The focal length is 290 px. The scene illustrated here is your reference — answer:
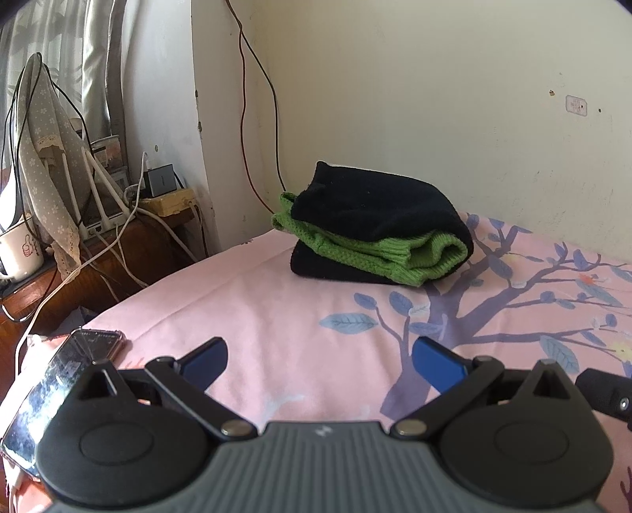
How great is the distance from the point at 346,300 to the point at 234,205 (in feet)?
1.239

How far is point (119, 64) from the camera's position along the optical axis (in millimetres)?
493

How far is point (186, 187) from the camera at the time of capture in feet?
1.711

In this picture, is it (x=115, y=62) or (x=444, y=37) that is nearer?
(x=444, y=37)

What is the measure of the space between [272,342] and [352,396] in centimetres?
7.4

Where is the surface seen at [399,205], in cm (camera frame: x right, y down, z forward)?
(7.9, -6.8, 29.2)

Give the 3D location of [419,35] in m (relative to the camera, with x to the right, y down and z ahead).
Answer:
(0.140, -0.345, 0.310)

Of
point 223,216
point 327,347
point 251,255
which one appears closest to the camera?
point 327,347

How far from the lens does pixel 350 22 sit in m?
0.351

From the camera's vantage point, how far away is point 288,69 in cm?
44.9

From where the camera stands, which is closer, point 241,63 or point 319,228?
point 319,228

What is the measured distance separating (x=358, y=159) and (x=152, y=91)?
483mm

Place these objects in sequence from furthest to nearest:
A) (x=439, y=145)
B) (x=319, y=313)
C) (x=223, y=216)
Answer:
(x=223, y=216), (x=439, y=145), (x=319, y=313)

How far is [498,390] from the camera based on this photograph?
8.1cm

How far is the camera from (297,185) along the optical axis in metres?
0.551

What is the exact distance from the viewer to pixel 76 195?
35.3 cm

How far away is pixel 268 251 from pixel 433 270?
190 millimetres

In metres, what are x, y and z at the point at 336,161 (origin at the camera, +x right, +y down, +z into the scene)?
(0.022, -0.189, 0.486)

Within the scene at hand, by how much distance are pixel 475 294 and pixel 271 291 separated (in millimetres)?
185

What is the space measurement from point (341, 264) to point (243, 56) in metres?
0.472

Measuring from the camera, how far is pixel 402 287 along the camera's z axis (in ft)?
0.848

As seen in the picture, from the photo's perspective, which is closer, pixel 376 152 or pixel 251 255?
pixel 251 255

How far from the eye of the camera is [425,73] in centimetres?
33.8
